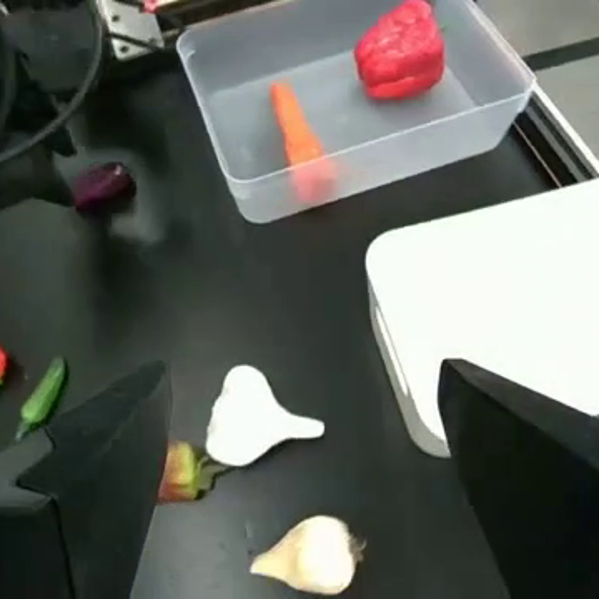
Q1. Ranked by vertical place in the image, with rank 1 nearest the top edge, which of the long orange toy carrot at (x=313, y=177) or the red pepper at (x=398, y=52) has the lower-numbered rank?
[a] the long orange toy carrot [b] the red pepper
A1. b

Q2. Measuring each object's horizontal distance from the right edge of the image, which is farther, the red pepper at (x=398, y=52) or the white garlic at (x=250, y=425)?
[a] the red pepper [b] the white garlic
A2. b

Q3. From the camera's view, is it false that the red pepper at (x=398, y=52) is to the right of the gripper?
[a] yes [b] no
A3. b

